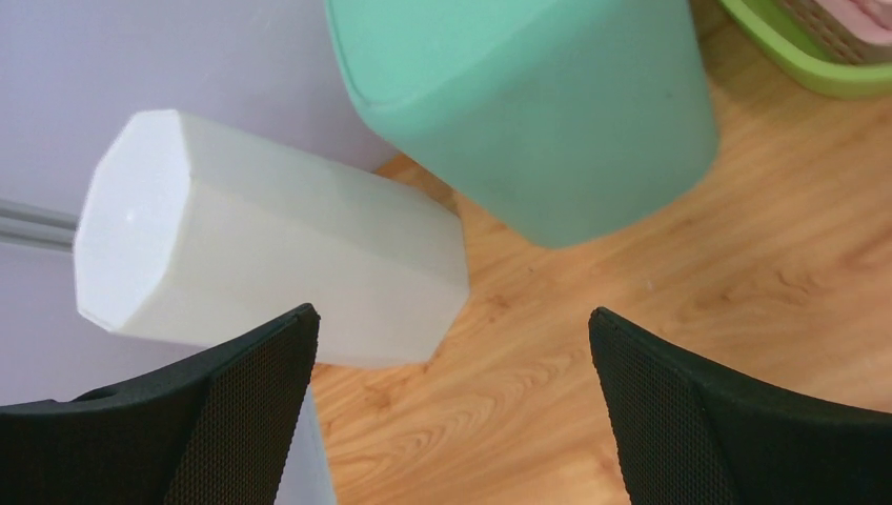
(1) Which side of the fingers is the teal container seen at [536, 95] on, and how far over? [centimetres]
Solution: 4.0cm to the right or so.
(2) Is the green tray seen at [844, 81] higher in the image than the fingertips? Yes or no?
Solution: Yes.
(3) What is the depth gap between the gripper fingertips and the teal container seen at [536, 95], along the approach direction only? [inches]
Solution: Close to 4.9in.
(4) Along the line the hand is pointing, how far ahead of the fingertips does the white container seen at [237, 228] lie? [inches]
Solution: 4.6in in the pointing direction.
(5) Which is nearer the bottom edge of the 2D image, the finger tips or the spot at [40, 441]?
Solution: The spot at [40, 441] is nearer the bottom of the 2D image than the finger tips.
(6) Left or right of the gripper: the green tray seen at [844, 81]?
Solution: Right, as far as I can tell.
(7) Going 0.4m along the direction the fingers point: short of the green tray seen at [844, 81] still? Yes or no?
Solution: no
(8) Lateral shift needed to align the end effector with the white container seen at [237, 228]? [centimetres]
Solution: 14.2cm to the left, roughly.
